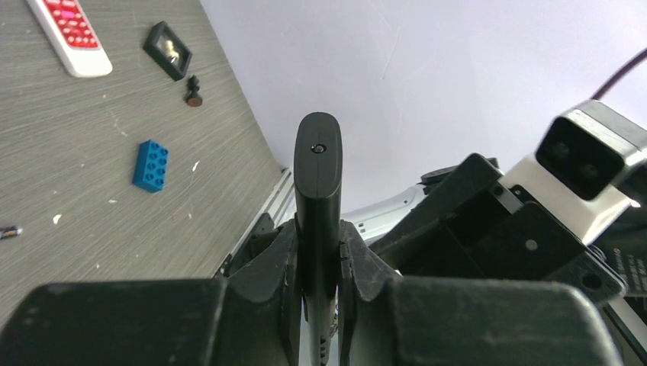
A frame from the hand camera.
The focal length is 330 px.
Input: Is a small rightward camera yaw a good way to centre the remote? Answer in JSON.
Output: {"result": "no"}
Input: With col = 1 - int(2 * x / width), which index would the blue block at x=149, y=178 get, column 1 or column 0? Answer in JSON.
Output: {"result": "column 1"}
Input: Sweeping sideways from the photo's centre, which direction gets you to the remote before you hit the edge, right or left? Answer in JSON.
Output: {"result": "left"}
